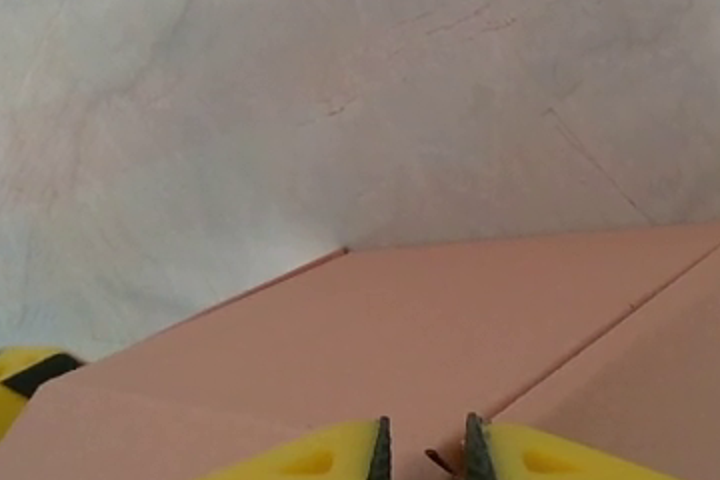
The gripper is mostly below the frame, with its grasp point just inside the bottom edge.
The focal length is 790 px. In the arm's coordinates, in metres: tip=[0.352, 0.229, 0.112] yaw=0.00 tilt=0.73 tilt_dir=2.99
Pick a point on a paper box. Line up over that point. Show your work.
Paper box: at (489, 323)
Spot straight below the gripper: (456, 440)
Offset right in the image ≈ -0.025 m, after correcting for the viewing angle (in raw pixels, the point is right of the landing spot)
Offset up in the image ≈ -0.013 m, after correcting for the viewing angle (in raw pixels, the point is above the landing spot)
Image right, in the arm's axes = (cos(yaw), sin(yaw)) = (cos(0.00), sin(0.00)) = (1.000, 0.000)
Image up, in the arm's axes = (-sin(yaw), cos(yaw)) = (0.000, 1.000)
Move = offset right × image right + offset up × image up = -0.025 × (1.000, 0.000) + (-0.013) × (0.000, 1.000) = (-0.025, -0.013) m
Goal = tip + move = (0.352, 0.229) + (-0.025, -0.013) = (0.327, 0.216) m
Distance to move = √((-0.025)² + (-0.013)²) = 0.028 m
Lined up before moving (within 0.02 m)? 0.028 ≥ 0.02, so no
